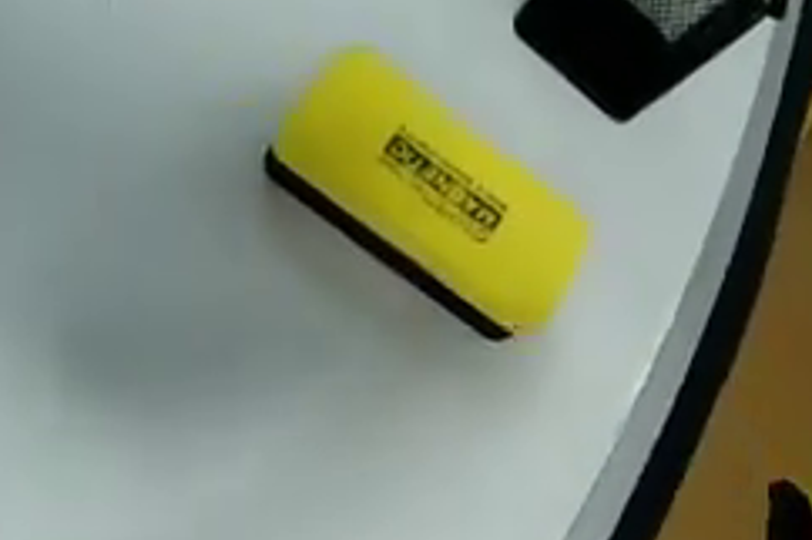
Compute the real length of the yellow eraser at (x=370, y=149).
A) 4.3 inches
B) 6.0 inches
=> A
